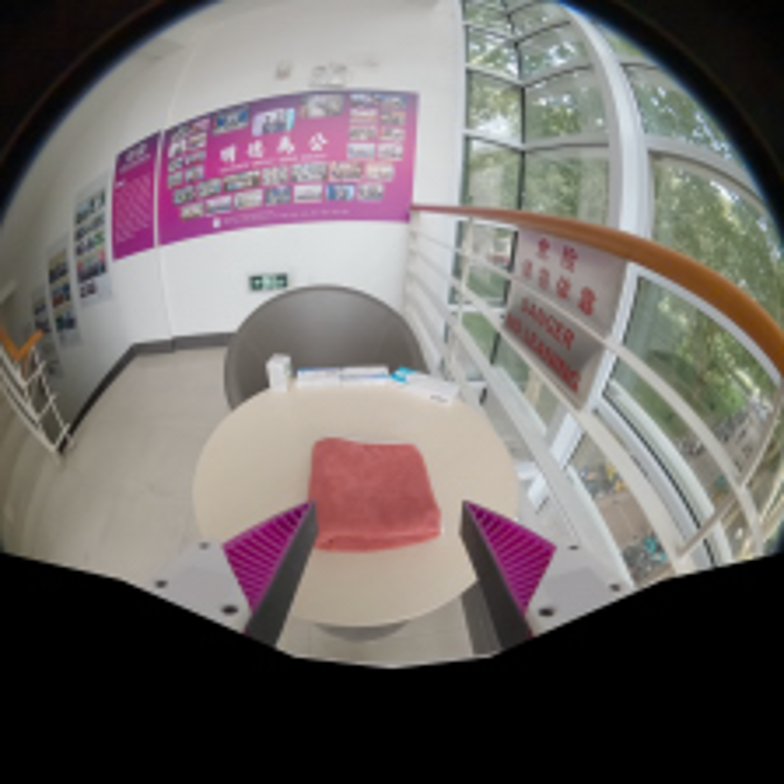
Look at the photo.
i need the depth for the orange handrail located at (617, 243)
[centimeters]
33.9 centimeters
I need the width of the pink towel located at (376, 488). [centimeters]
18.0 centimeters
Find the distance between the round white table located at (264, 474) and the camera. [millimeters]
485 millimeters
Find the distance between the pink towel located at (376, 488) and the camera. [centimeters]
43.1 centimeters
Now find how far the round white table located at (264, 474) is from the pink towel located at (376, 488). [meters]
0.205 meters
